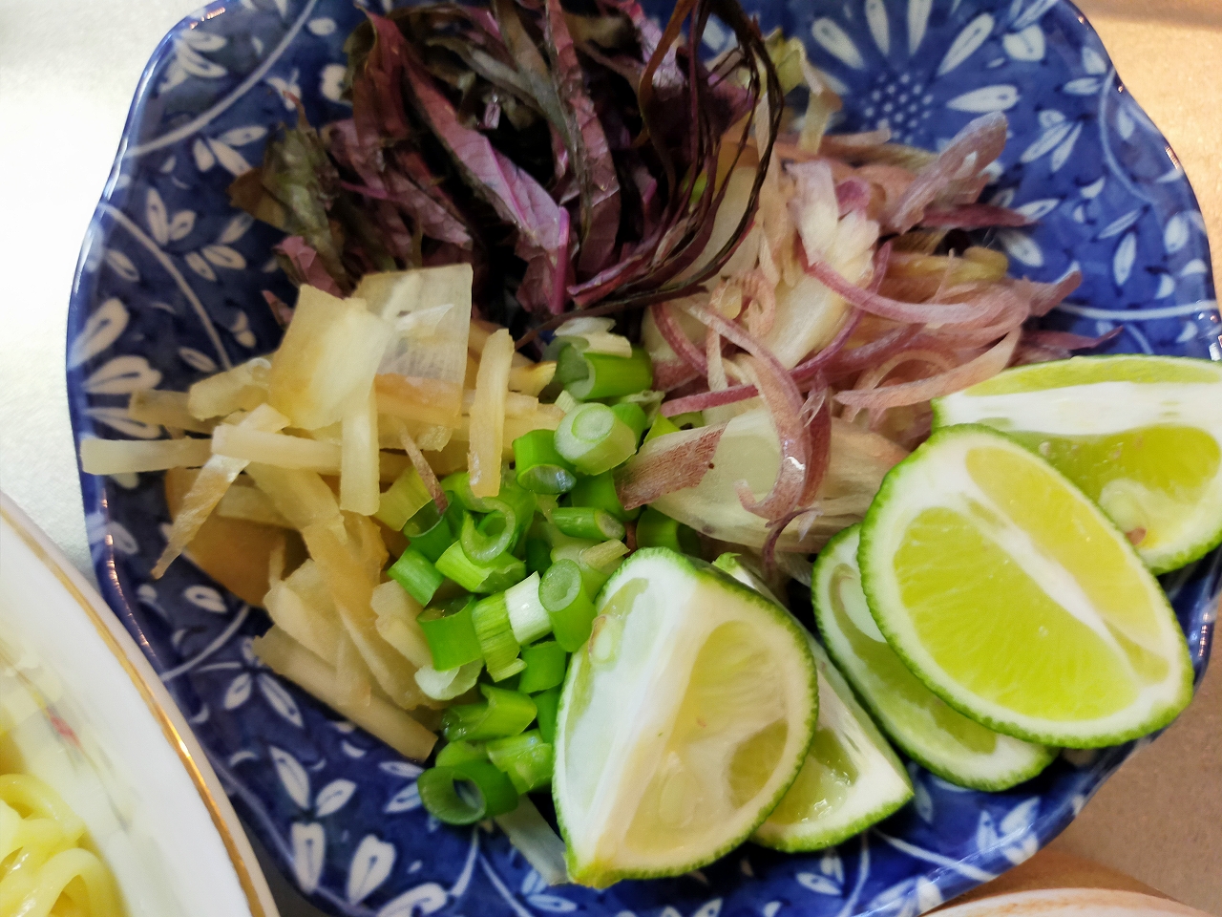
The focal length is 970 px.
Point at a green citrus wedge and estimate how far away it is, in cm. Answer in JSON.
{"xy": [677, 721], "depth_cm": 11.6}
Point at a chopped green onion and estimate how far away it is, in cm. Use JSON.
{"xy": [466, 802], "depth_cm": 12.7}
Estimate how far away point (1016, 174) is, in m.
0.14
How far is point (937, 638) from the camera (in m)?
0.12
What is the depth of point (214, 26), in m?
0.13
